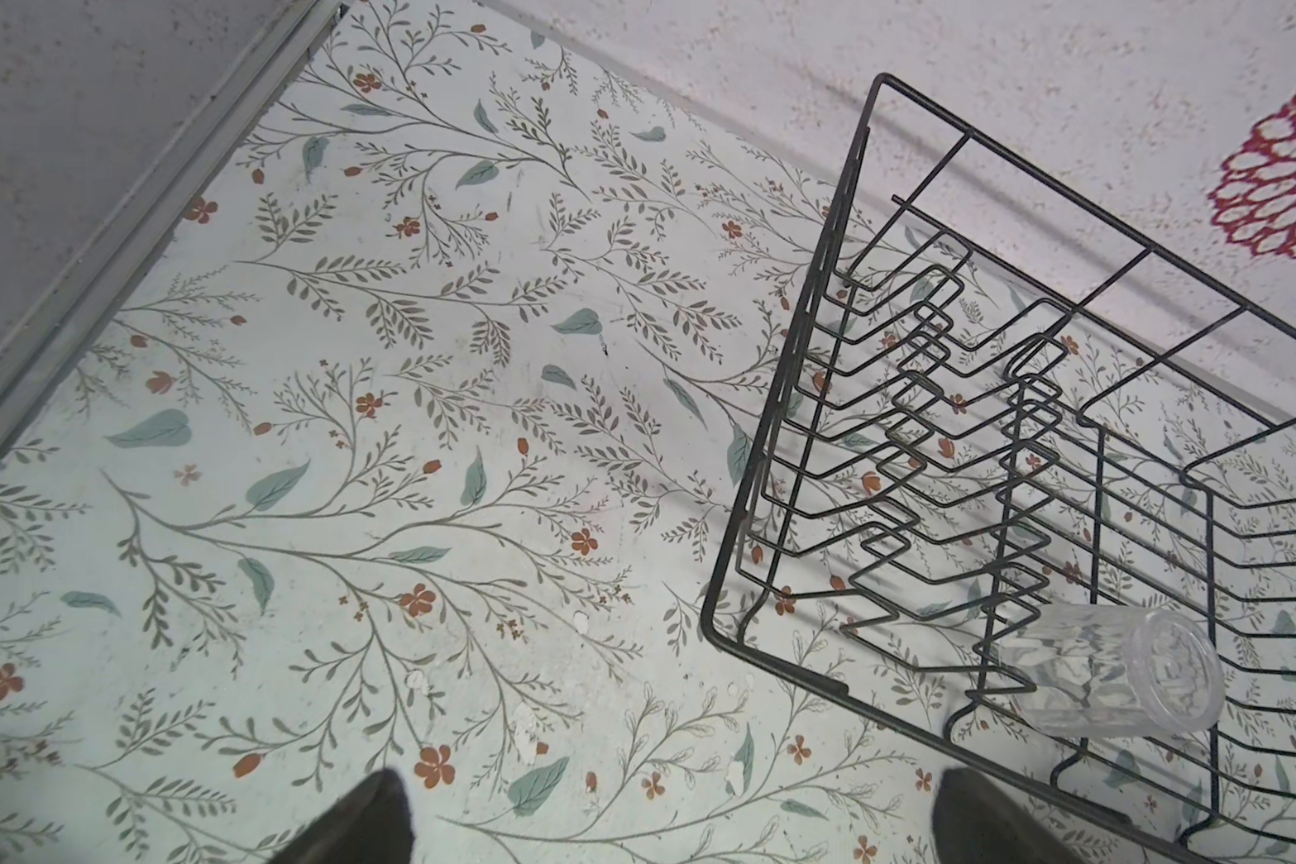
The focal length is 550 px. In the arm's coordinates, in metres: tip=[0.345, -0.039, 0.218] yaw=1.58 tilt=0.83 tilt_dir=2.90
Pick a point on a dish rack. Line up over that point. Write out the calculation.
Dish rack: pixel (1016, 439)
Spot straight below the gripper: (568, 726)
Gap right in the picture ≈ 0.308 m
Gap up in the picture ≈ 0.174 m
Picture right, in the arm's axes = (cos(yaw), sin(yaw)) = (cos(1.58), sin(1.58)) = (-0.009, 1.000)
Picture up, in the arm's axes = (-sin(yaw), cos(yaw)) = (-1.000, -0.009)
Move = gap right * picture right + gap up * picture up = 0.308 * (-0.009, 1.000) + 0.174 * (-1.000, -0.009) = (-0.177, 0.306) m
Goal = tip + move = (0.345, -0.039) + (-0.177, 0.306) = (0.168, 0.267) m
Length of the move = sqrt((-0.177)^2 + 0.306^2) = 0.354 m
Lined up to begin with (within 0.02 m)? 0.354 >= 0.02, so no
